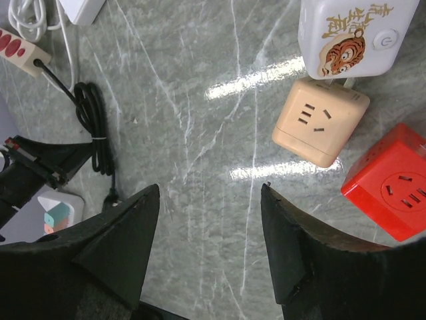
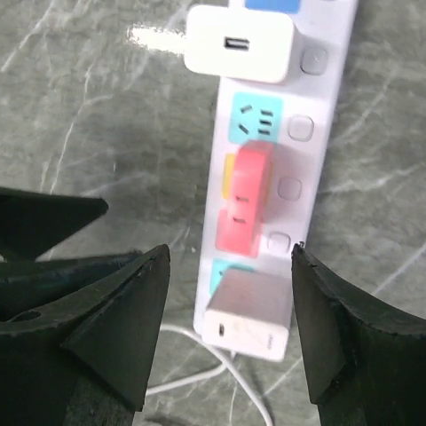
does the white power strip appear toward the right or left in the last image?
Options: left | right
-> right
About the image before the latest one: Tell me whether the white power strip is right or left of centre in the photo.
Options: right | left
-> left
